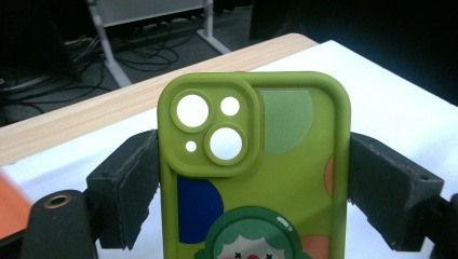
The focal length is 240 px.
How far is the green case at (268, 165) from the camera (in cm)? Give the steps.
True size ≈ 6.7 cm
Opposite edges: (160, 165), (347, 165)
Apparent size = 347 - 160 = 187 px
Depth = focal length × true size / apparent size = 240 × 6.7 / 187 = 8.6 cm
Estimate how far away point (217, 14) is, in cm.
214.5
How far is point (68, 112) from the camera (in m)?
0.36
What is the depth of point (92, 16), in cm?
129.5
